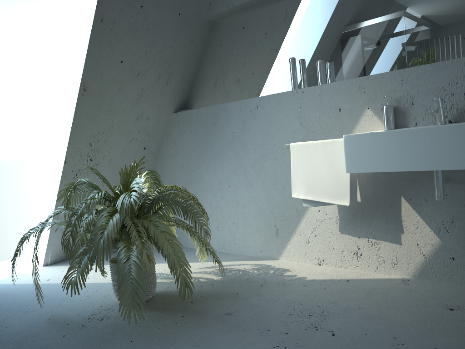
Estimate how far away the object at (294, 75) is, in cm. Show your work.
Edges: (292, 57), (295, 89)
Actual span ≈ 22.9 cm
Span in pixels = √((295 − 292)² + (89 − 57)²) = 32 px
Focal length ≈ 400 px
Distance = focal length × actual span / span in pixels = 400 × 22.9 / 32 = 286.2 cm
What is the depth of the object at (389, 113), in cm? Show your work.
Edges: (387, 95), (389, 130)
Actual span ≈ 19.8 cm
Span in pixels = √((389 − 387)² + (130 − 95)²) = 35 px
Distance = focal length × actual span / span in pixels = 400 × 19.8 / 35 = 226.3 cm
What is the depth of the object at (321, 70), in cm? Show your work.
Edges: (320, 59), (322, 84)
Actual span ≈ 16.4 cm
Span in pixels = √((322 − 320)² + (84 − 59)²) = 25 px
Distance = focal length × actual span / span in pixels = 400 × 16.4 / 25 = 262.4 cm
